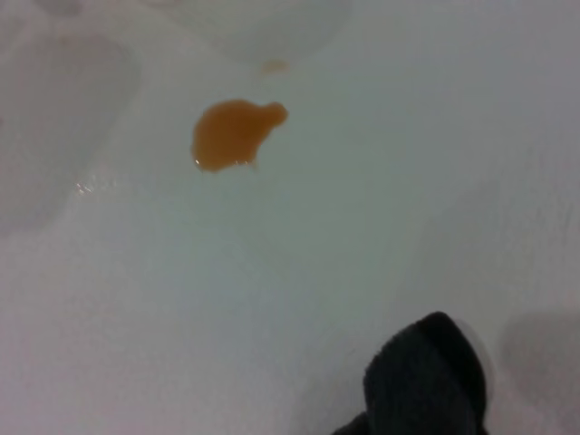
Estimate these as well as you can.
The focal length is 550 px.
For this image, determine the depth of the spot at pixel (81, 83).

284 mm.

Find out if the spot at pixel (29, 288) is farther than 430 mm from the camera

Nope.

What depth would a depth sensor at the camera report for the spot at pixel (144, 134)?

269 mm.

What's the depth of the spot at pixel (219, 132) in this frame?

265 mm.

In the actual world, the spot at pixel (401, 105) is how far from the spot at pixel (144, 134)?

124 mm.

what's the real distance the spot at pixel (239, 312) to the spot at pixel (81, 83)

148 mm.

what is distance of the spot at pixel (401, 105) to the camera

259 mm.

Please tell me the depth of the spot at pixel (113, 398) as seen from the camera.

227 mm.

